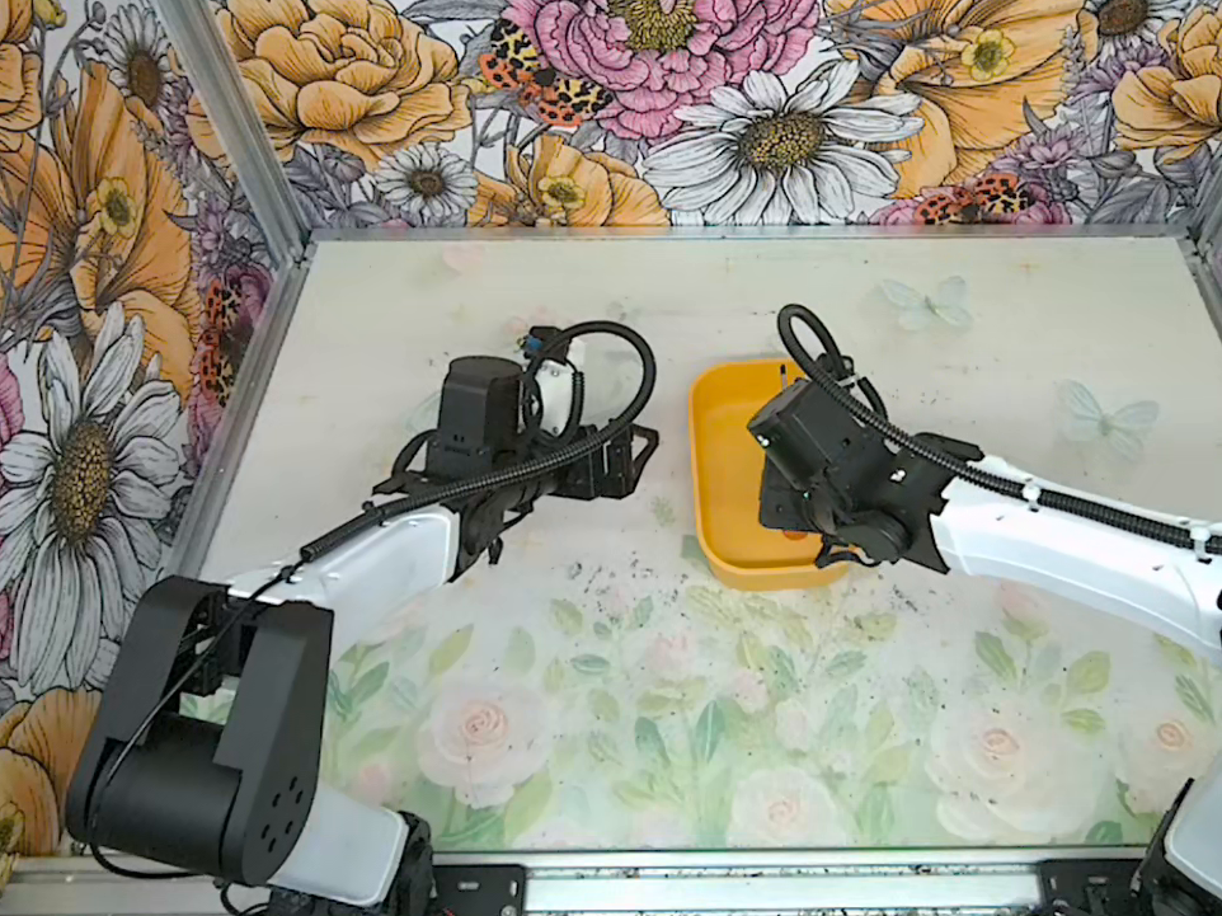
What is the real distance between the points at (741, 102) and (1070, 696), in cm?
71.0
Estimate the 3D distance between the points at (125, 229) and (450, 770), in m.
0.59
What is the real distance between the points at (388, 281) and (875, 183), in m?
0.62
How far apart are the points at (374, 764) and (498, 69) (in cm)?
71.7
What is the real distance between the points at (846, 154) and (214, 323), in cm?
76.5
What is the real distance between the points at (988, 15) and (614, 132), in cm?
44.8
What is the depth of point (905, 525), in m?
0.62
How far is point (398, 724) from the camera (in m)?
0.85
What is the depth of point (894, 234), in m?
1.29
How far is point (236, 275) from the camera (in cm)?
115.1
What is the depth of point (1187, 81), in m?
1.11
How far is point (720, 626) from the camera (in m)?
0.91
